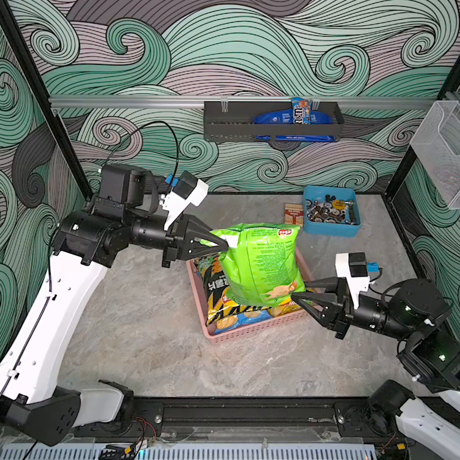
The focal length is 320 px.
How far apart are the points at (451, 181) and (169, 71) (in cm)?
82.4
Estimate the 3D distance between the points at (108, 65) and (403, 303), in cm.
92.7
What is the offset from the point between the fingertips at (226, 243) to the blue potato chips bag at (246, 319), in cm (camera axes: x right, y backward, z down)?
5.4, -32.7, 23.3
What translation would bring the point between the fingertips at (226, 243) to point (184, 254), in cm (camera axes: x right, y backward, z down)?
-7.0, 1.2, 1.6
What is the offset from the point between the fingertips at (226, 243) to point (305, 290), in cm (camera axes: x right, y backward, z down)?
14.3, -3.8, 8.8
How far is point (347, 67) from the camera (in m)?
0.91
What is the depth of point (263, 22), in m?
0.82
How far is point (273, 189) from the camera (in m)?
1.27
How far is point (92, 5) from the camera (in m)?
0.79
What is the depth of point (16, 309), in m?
0.85
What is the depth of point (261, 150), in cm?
115.4
